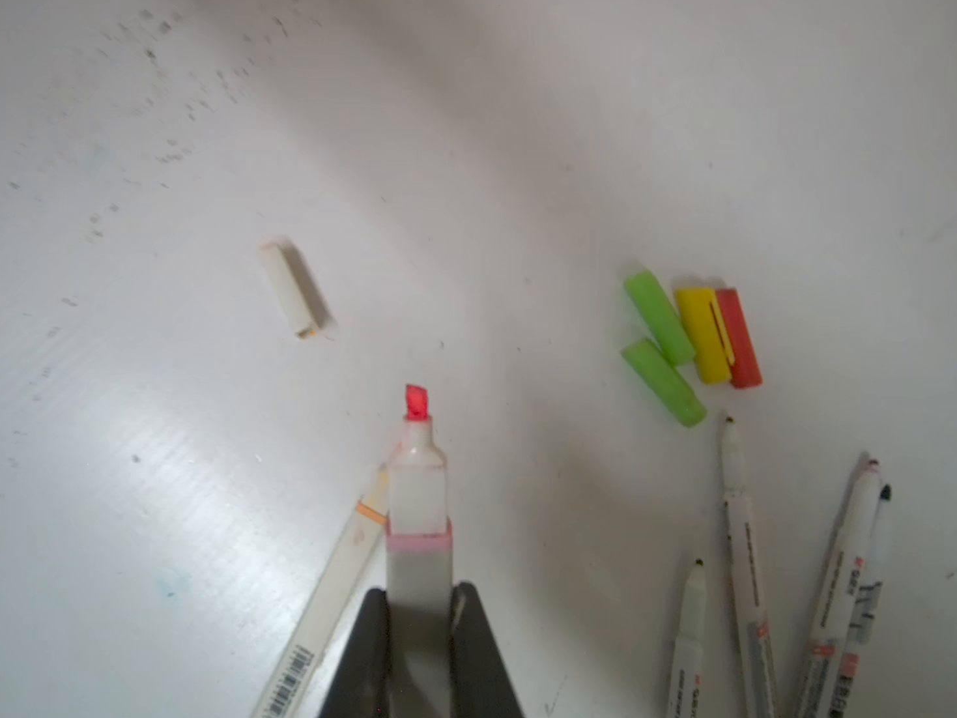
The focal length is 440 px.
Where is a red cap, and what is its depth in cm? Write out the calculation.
Location: (738, 339)
Edges: (729, 288), (748, 387)
Span in the image = √((748 − 729)² + (387 − 288)²) = 101 px
Real span ≈ 4.1 cm
Depth = focal length × real span ÷ span in the image = 440 × 4.1 ÷ 101 = 17.9 cm
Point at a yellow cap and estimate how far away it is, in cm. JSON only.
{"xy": [700, 335], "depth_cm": 19.1}
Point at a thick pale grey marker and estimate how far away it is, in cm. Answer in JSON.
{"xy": [419, 524], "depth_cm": 8.4}
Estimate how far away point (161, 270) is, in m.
0.190
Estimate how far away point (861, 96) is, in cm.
21.8
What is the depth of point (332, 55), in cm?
20.5
